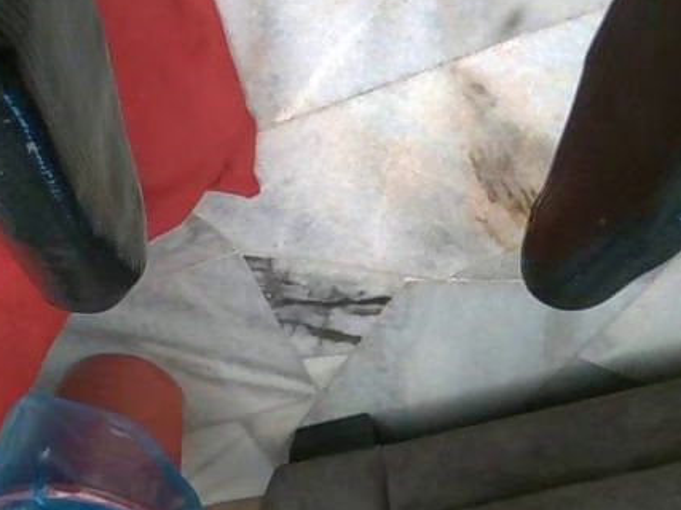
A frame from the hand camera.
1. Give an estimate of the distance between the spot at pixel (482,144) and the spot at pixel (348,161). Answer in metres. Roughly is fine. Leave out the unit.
0.15
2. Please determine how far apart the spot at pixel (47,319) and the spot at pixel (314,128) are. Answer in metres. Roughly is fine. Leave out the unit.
0.41
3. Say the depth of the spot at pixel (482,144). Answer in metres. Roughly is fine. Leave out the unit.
0.72
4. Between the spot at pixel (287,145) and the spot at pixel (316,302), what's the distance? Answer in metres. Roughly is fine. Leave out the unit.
0.23
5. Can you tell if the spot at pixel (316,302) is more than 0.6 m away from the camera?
yep
